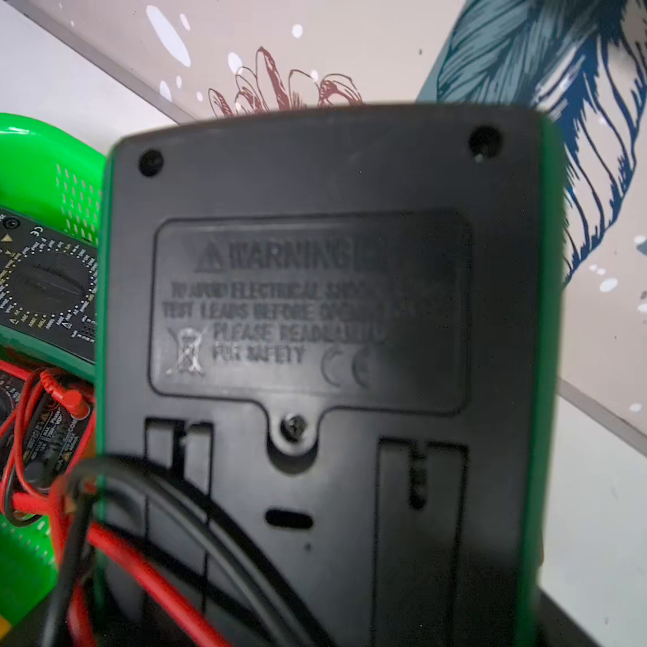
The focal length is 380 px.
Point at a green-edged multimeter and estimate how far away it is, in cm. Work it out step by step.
Position in the image: (323, 297)
Endpoints: (98, 382), (554, 397)
Apparent size = √((554 − 98)² + (397 − 382)²) = 456 px
True size ≈ 7.7 cm
Distance from the camera = focal length × true size ÷ apparent size = 380 × 7.7 ÷ 456 = 6.4 cm
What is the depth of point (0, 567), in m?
0.25
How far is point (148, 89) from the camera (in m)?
0.49
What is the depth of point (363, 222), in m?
0.06
